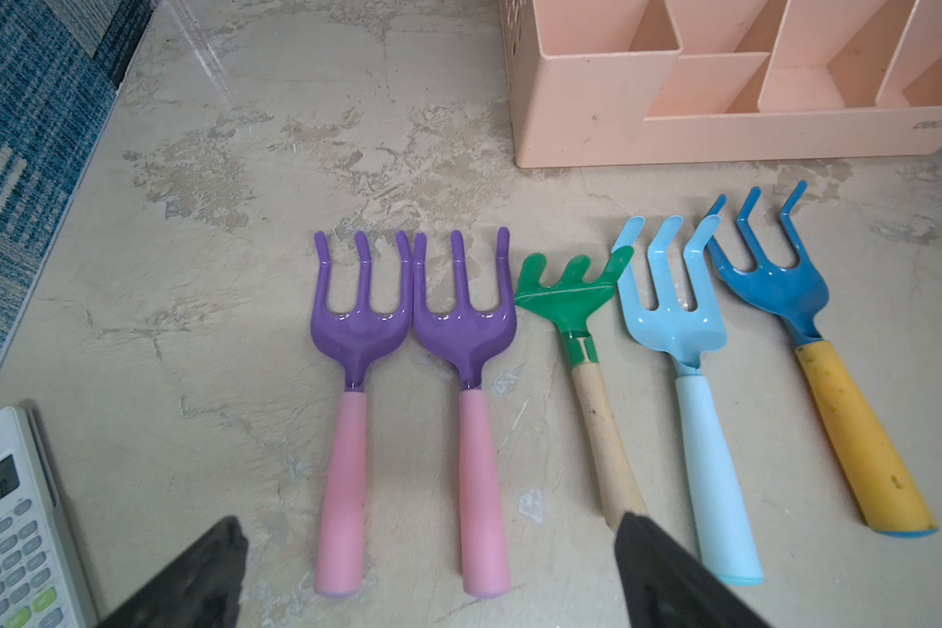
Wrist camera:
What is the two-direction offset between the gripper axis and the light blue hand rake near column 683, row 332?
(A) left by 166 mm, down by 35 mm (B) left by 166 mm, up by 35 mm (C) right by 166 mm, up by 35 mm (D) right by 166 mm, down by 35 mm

D

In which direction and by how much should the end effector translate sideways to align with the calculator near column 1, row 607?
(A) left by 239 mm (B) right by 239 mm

A

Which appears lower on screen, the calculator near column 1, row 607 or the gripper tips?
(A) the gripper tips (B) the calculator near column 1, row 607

B

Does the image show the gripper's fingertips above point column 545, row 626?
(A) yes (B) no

A

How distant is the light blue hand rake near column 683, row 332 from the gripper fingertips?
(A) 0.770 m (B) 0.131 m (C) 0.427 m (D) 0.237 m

D

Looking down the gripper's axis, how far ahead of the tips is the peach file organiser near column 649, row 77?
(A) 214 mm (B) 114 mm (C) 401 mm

A

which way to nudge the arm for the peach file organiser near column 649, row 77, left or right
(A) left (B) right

B

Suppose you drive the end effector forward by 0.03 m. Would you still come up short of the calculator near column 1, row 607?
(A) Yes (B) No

A

